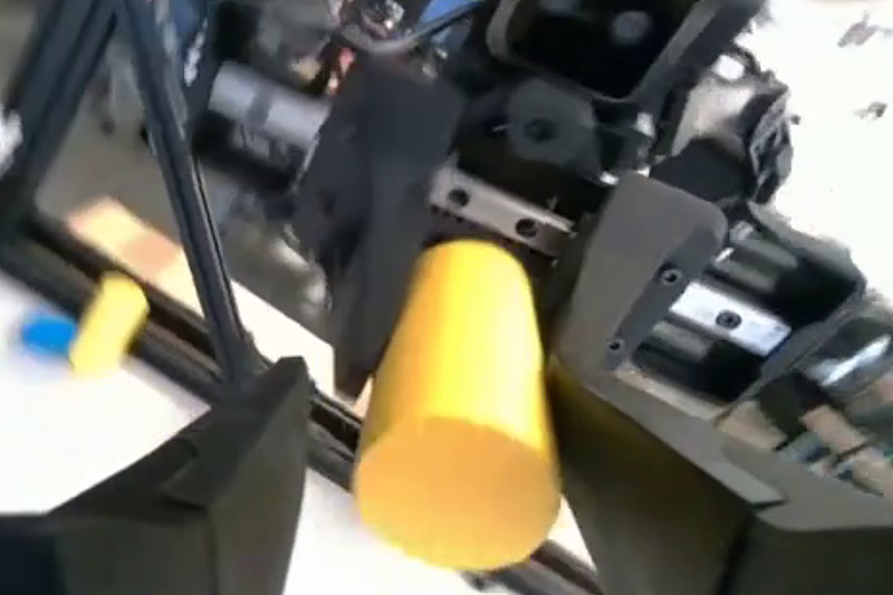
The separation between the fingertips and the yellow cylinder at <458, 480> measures 1.0 in.
